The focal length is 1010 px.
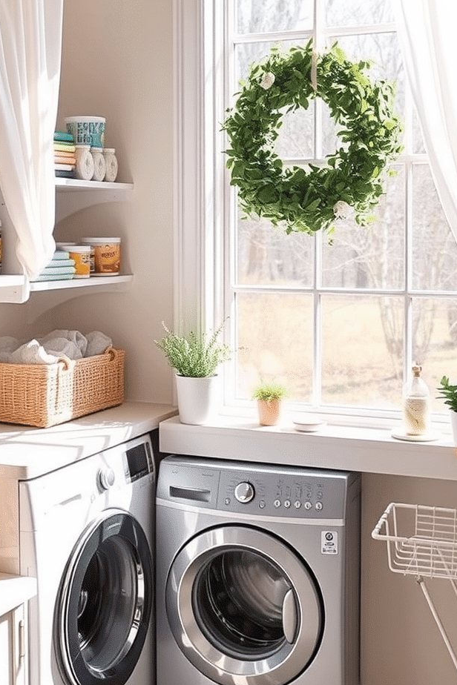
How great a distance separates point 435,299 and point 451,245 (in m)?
0.17

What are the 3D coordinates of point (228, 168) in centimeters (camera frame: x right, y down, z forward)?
(0, -53, 306)

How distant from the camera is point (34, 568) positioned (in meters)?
2.40

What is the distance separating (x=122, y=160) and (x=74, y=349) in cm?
65

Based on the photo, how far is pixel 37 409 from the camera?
281 cm

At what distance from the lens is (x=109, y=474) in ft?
8.95

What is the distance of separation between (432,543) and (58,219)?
5.38 feet

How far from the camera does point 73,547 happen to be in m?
2.56

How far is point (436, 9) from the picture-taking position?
2690 millimetres

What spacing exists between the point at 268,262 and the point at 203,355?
0.40 meters

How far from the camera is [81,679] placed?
2584 millimetres

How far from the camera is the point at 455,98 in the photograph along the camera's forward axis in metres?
2.69

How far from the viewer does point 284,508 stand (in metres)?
2.81

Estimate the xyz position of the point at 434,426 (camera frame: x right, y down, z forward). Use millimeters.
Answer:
(603, 246, 3005)

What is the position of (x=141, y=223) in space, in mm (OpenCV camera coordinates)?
(-281, -384, 3221)

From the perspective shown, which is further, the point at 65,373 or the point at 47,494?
the point at 65,373

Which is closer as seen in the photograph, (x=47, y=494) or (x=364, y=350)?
(x=47, y=494)

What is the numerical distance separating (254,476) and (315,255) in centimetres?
74

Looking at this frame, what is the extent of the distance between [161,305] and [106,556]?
833 millimetres

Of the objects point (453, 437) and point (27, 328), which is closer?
point (453, 437)

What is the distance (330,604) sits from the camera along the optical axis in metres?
2.78
